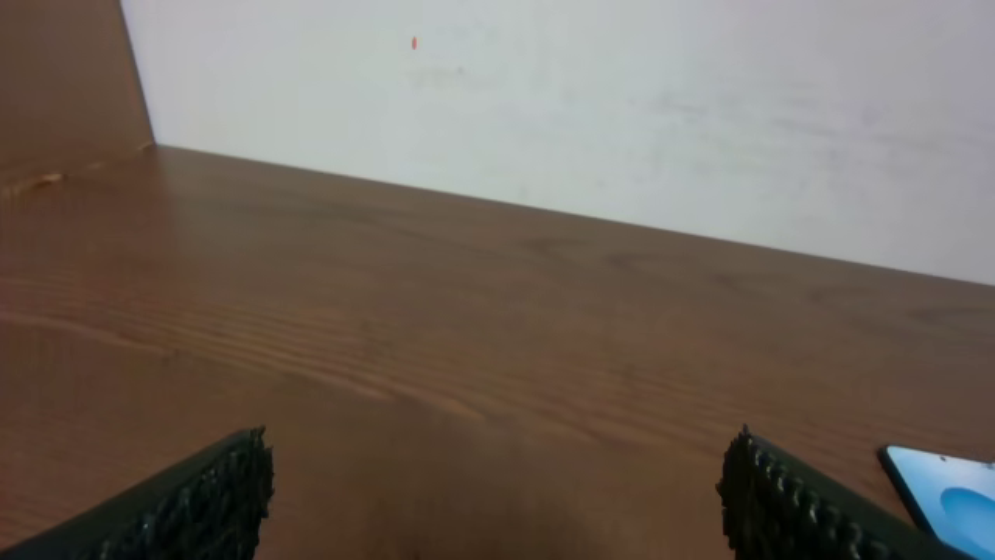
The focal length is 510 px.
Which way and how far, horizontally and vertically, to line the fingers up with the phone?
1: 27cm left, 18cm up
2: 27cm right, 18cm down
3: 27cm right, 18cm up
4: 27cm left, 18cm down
2
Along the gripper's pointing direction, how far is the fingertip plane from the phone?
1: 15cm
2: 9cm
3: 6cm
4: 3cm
1
